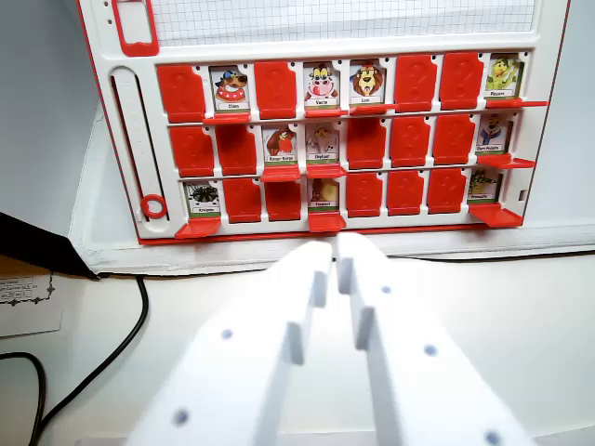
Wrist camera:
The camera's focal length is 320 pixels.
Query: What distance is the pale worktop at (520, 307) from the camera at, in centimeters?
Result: 25.7 cm
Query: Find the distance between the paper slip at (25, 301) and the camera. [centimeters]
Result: 26.3 cm
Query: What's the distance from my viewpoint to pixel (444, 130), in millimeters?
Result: 237 mm
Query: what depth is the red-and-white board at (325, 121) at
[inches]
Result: 9.2 in
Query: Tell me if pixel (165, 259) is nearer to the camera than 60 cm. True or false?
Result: true
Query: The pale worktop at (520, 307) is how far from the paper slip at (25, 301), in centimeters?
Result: 40.0 cm
